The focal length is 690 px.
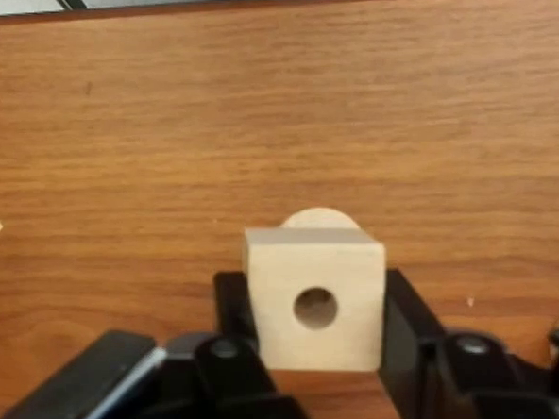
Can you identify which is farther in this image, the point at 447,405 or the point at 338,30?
the point at 338,30

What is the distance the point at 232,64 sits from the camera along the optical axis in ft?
0.817

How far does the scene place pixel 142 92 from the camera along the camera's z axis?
0.815 ft

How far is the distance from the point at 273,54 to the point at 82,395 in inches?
6.64

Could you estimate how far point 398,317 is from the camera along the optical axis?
0.490 feet

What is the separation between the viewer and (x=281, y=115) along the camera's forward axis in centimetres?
24.8

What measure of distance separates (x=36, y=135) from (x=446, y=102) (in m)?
0.146

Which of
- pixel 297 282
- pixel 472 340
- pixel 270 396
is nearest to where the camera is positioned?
pixel 270 396

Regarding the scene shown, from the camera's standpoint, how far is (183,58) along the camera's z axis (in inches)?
9.80

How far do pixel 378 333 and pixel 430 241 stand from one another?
3.67 inches

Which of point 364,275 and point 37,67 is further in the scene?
point 37,67

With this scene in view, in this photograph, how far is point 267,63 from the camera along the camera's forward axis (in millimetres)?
249

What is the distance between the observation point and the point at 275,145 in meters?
0.248

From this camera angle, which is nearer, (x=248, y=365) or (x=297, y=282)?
(x=248, y=365)

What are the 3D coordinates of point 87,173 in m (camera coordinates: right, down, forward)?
(-0.070, -0.013, 0.247)

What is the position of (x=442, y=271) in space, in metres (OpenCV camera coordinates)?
(0.055, 0.022, 0.246)

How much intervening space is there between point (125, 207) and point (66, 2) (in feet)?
0.837

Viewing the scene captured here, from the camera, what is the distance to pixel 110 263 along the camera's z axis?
0.246 metres

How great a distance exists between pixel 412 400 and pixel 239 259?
0.113 m

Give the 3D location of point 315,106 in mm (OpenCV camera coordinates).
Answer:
(12, -36, 248)

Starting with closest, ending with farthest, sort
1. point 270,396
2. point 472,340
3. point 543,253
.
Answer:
point 270,396
point 472,340
point 543,253

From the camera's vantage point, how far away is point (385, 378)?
0.160 m

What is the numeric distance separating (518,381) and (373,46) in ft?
0.508
